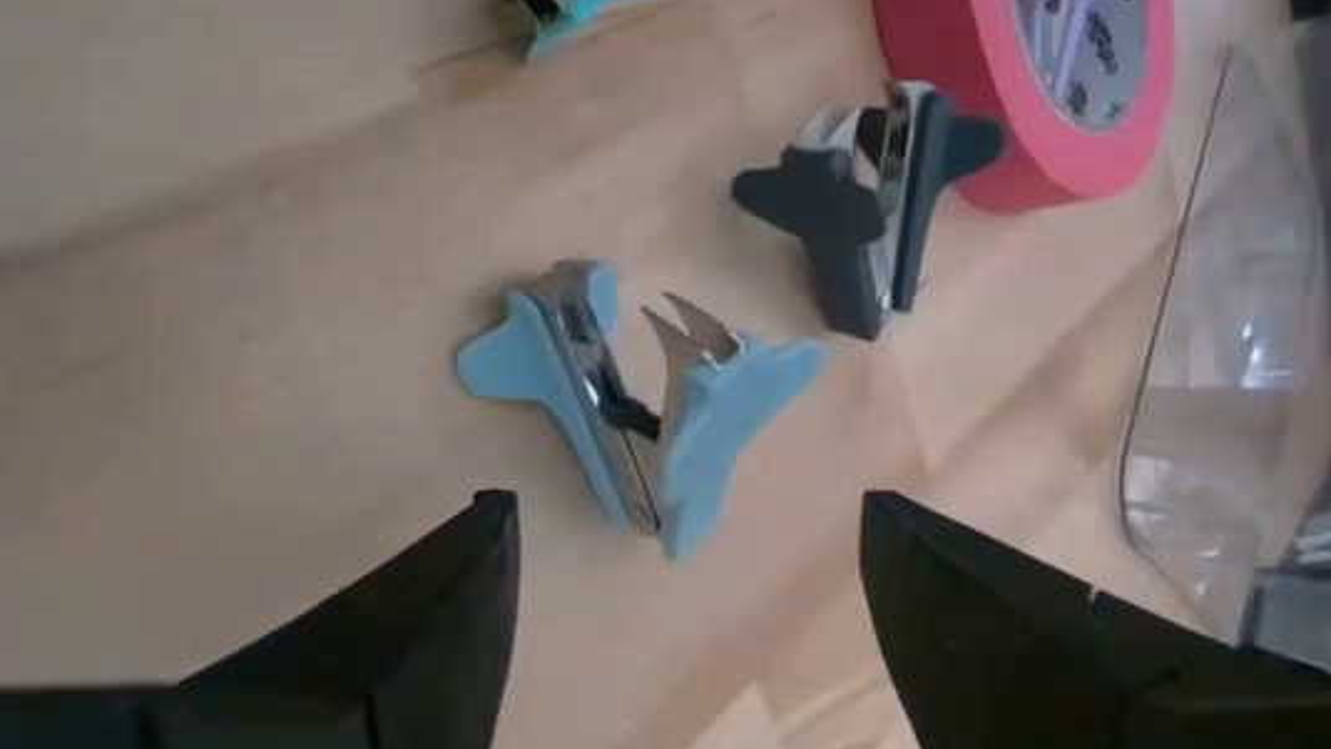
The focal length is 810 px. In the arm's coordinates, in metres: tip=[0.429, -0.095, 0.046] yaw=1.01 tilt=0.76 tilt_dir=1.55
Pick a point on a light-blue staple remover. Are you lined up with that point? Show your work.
Light-blue staple remover: pixel (638, 404)
Spot straight below the gripper: (520, 503)
Error right in the image ~ 0.016 m
Error up in the image ~ 0.017 m
Image right, in the arm's axes = (cos(yaw), sin(yaw)) = (cos(1.01), sin(1.01)) = (0.532, 0.847)
Image up, in the arm's axes = (-sin(yaw), cos(yaw)) = (-0.847, 0.532)
Move = error right * image right + error up * image up = 0.016 * (0.532, 0.847) + 0.017 * (-0.847, 0.532) = (-0.006, 0.023) m
Goal = tip + move = (0.429, -0.095) + (-0.006, 0.023) = (0.423, -0.072) m
Length of the move = sqrt((-0.006)**2 + 0.023**2) = 0.024 m
Lined up (within 0.02 m)? 0.024 >= 0.02, so no
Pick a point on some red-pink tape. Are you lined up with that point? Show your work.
Red-pink tape: pixel (1018, 68)
Spot straight below the gripper: (520, 503)
Error right in the image ~ 0.121 m
Error up in the image ~ 0.099 m
Image right, in the arm's axes = (cos(yaw), sin(yaw)) = (cos(1.01), sin(1.01)) = (0.532, 0.847)
Image up, in the arm's axes = (-sin(yaw), cos(yaw)) = (-0.847, 0.532)
Move = error right * image right + error up * image up = 0.121 * (0.532, 0.847) + 0.099 * (-0.847, 0.532) = (-0.019, 0.155) m
Goal = tip + move = (0.429, -0.095) + (-0.019, 0.155) = (0.410, 0.060) m
Length of the move = sqrt((-0.019)**2 + 0.155**2) = 0.156 m
Lined up (within 0.02 m)? 0.156 >= 0.02, so no
